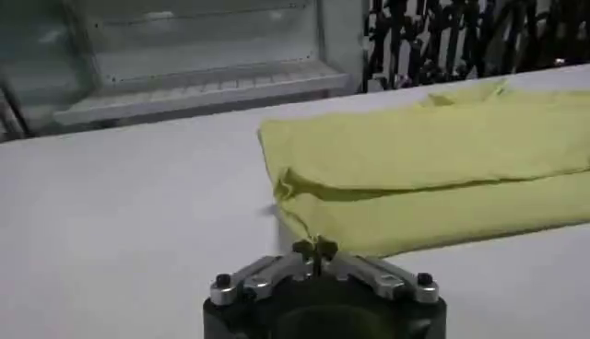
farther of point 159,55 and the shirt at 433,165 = point 159,55
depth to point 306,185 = 0.297 m
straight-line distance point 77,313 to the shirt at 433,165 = 0.327 m
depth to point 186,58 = 1.078 m
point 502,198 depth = 0.260 m
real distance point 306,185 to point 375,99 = 0.308 m
